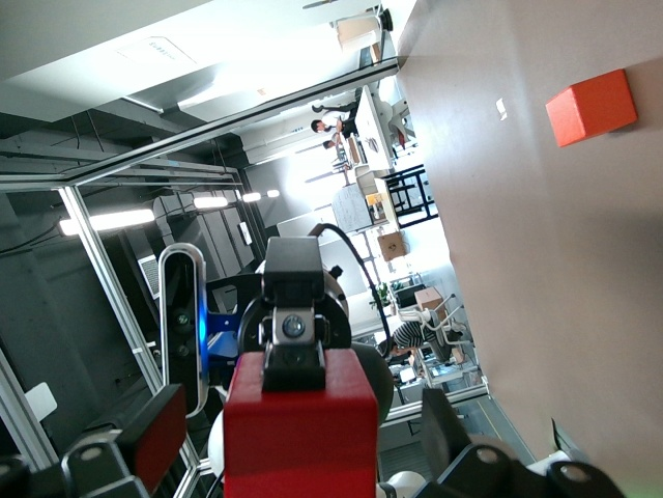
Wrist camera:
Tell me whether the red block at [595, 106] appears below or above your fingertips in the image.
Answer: above
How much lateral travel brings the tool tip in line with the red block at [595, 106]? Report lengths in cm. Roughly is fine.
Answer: 25 centimetres right
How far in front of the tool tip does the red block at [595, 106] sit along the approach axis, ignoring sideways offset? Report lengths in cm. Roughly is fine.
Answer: 21 centimetres
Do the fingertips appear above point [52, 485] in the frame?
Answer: yes
